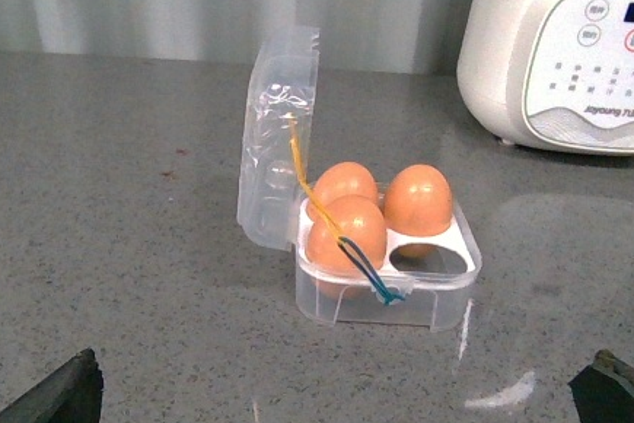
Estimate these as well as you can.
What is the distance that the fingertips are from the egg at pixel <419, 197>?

approximately 9.8 inches

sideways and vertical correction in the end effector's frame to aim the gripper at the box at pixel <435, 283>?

2.7 inches to the right, then 3.8 inches down

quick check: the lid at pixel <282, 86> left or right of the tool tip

left

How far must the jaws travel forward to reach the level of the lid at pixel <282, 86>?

approximately 7.2 inches

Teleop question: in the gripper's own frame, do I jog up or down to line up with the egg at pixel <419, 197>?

down

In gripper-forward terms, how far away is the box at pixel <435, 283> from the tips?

approximately 6.9 inches

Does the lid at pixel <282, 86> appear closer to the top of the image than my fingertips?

yes

